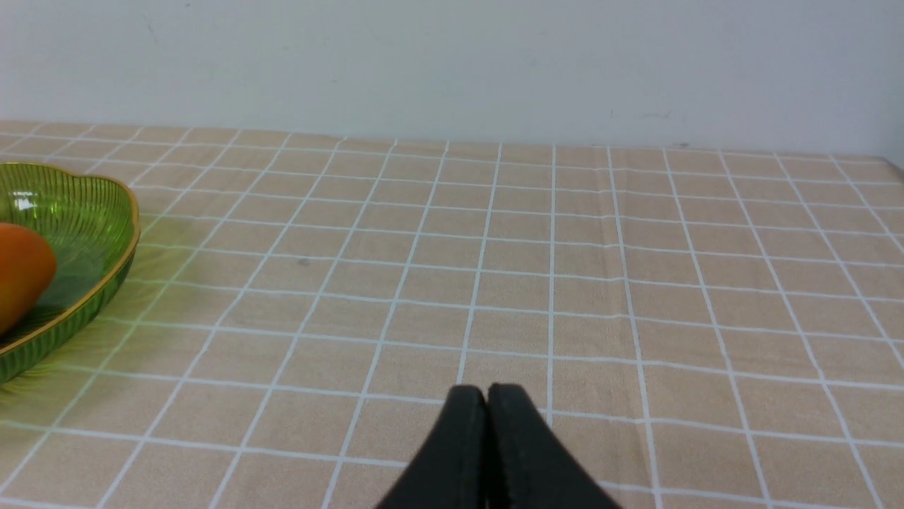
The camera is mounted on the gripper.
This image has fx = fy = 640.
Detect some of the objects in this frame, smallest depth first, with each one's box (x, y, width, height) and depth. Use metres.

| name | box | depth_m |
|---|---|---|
| orange fruit | [0, 223, 56, 112] | 0.349 |
| green bowl | [0, 163, 140, 221] | 0.423 |

